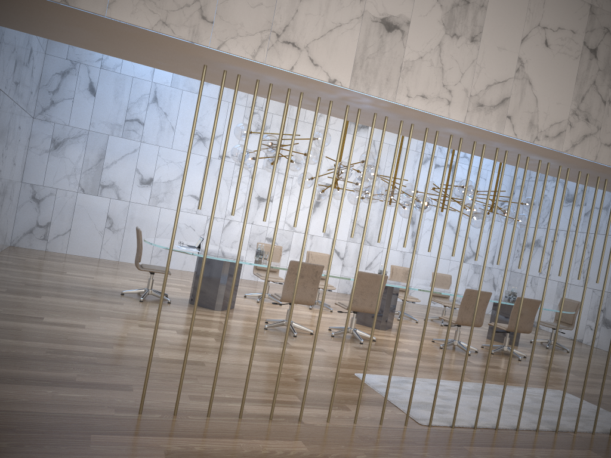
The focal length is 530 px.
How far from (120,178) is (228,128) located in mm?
7757

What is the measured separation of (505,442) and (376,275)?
127 inches

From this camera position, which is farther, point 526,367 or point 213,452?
point 526,367

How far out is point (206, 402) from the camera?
162 inches

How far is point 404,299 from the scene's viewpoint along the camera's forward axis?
14.2 feet

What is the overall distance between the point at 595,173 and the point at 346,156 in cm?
768

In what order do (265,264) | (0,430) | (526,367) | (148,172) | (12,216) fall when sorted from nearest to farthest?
(0,430)
(265,264)
(526,367)
(12,216)
(148,172)

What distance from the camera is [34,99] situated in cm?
985

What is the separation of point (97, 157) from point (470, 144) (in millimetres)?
8101

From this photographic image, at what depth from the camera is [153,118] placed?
10.9m

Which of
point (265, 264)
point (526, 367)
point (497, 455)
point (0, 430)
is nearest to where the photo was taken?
point (0, 430)

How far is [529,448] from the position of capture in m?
4.46

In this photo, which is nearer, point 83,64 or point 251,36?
point 251,36

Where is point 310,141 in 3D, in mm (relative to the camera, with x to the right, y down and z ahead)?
(38, -650, 3936)

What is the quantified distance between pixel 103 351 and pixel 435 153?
10.3 m

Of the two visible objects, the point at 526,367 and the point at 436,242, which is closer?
the point at 526,367

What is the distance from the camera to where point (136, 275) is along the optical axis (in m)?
9.51

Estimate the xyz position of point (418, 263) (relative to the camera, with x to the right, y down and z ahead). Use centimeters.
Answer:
(286, 87, 1337)

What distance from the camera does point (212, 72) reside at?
13.1 ft

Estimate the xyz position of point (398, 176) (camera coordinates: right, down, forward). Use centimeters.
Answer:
(229, -128, 1298)

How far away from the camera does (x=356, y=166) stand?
12565mm

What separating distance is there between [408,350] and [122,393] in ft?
15.0

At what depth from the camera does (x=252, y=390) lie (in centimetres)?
457
